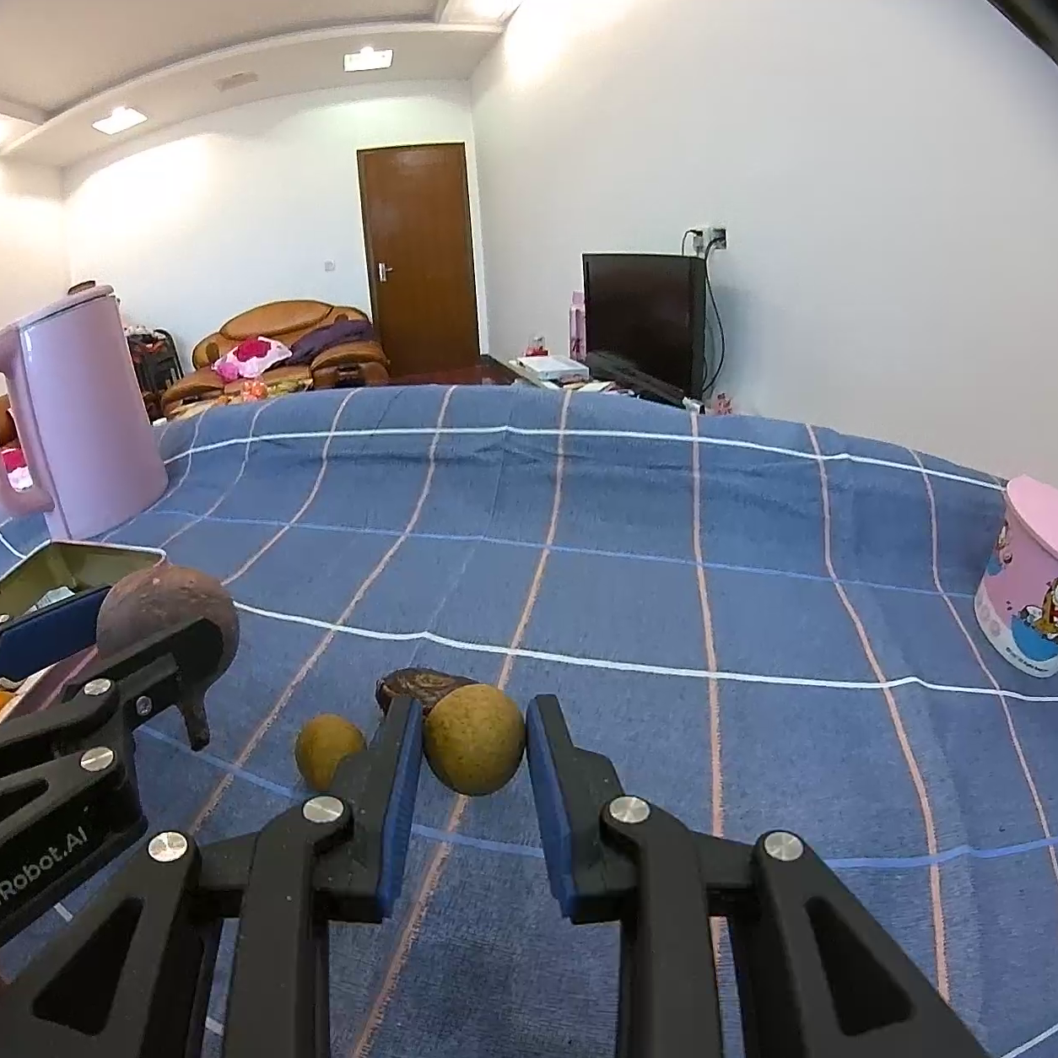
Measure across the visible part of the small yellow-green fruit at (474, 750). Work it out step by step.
Physical span ≈ 2.7 cm
Opposite edges: (474, 684), (474, 795)
Apparent span = 795 − 684 = 111 px
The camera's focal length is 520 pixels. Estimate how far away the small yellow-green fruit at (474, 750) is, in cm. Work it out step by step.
Distance from the camera = focal length × physical span / apparent span = 520 × 2.7 / 111 = 12.6 cm
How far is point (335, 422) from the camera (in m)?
0.39
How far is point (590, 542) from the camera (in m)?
0.30
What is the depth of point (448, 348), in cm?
407.2
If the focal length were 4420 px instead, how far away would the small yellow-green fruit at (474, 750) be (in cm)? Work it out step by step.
Distance from the camera = focal length × physical span / apparent span = 4420 × 2.7 / 111 = 107.5 cm
